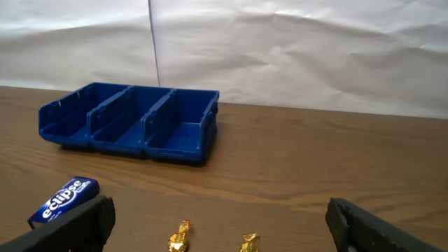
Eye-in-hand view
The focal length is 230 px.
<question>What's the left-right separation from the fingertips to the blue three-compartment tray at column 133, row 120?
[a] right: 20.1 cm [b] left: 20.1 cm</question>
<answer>b</answer>
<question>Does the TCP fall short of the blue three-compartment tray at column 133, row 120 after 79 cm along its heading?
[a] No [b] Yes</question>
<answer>a</answer>
